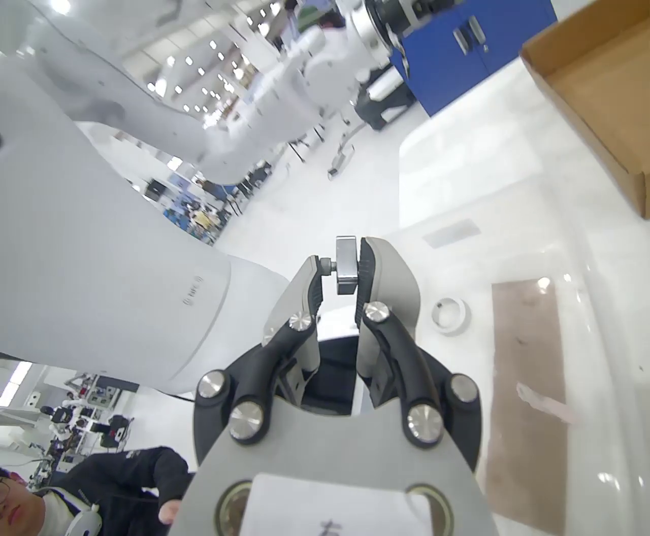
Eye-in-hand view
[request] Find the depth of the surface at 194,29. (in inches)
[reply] 170.6 inches
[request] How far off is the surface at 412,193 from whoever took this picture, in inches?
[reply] 18.1 inches
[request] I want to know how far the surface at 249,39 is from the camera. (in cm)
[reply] 440.1 centimetres
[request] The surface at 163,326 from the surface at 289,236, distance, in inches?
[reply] 96.6 inches
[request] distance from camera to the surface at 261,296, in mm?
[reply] 374 millimetres
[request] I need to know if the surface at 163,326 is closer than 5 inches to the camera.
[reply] no
